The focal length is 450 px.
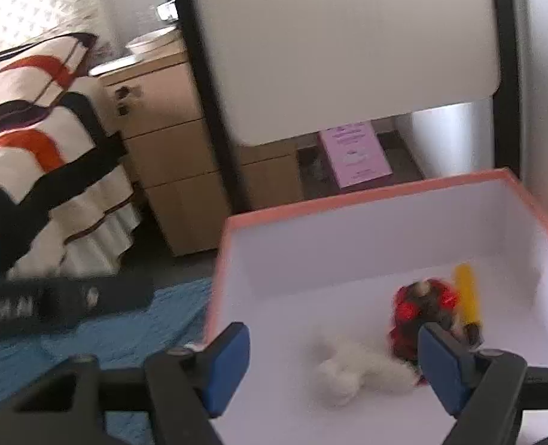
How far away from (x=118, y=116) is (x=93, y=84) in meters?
0.177

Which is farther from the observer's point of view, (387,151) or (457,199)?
(387,151)

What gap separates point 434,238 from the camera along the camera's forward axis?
47.1 cm

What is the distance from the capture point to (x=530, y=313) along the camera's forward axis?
15.48 inches

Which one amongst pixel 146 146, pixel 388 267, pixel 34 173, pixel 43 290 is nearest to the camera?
pixel 43 290

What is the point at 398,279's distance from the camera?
1.616ft

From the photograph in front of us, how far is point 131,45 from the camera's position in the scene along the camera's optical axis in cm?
106.6

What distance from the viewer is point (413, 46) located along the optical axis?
16.01 inches

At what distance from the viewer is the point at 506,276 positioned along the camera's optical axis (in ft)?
1.462

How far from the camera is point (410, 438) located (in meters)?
0.332

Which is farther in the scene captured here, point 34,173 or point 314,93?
point 34,173

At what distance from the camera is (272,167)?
3.666ft

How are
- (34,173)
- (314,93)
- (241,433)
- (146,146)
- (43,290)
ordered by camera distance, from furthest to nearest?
(146,146), (34,173), (314,93), (241,433), (43,290)

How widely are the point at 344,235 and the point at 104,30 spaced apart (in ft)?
3.701

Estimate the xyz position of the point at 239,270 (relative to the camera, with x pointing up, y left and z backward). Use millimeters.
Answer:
(-50, 36, -460)

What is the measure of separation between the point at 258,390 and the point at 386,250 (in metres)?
0.208

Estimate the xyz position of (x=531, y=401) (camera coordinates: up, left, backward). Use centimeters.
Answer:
(-3.8, -5.4, -7.7)

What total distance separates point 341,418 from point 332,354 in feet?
0.198

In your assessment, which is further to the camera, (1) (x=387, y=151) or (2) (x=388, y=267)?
(1) (x=387, y=151)

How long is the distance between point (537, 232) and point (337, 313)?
229mm

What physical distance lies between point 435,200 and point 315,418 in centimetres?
25.3

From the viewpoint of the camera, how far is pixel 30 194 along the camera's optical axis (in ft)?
2.500

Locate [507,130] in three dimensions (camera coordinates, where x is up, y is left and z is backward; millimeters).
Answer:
(108, -264, -450)
